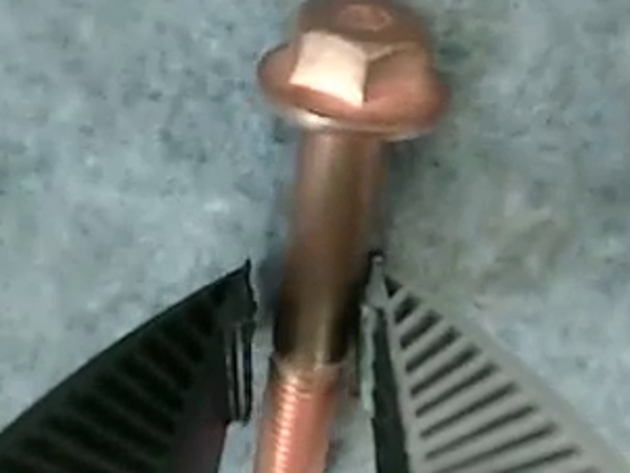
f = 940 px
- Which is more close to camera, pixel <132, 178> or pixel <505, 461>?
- pixel <505, 461>
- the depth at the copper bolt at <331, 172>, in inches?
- around 4.1 inches
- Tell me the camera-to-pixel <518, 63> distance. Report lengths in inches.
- around 4.3 inches
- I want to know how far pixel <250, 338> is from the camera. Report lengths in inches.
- around 4.7 inches
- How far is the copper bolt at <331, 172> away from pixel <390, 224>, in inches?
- around 0.7 inches
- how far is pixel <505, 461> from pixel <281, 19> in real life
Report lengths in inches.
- around 2.1 inches
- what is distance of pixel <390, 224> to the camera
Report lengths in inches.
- around 4.7 inches
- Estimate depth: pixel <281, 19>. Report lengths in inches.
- around 4.1 inches
